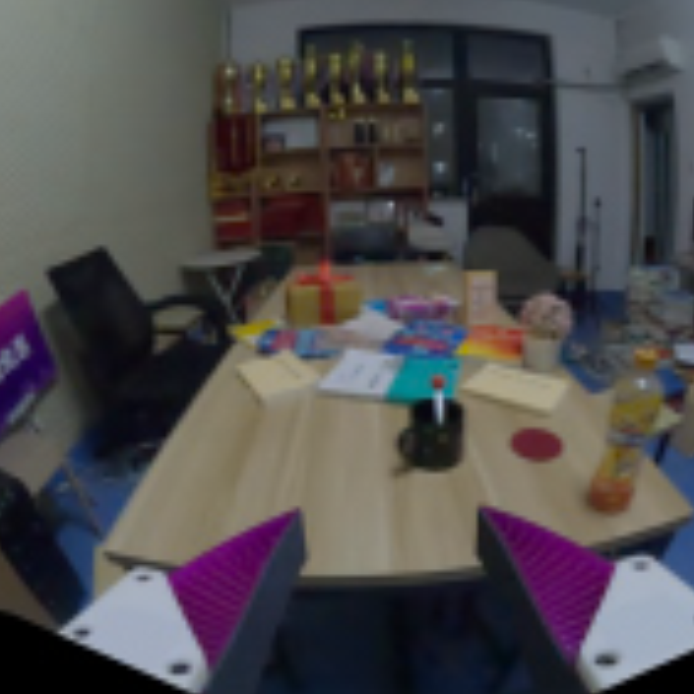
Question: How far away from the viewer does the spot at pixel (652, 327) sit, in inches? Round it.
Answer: 84 inches

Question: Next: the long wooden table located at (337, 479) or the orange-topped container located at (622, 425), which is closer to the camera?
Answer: the orange-topped container

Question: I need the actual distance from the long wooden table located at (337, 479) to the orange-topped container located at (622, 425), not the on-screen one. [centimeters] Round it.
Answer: 40 centimeters

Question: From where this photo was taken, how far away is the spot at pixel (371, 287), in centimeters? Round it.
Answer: 170 centimeters

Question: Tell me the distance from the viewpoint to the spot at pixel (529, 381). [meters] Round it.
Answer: 0.81 meters

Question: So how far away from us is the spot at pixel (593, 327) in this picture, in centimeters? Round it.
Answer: 323 centimeters

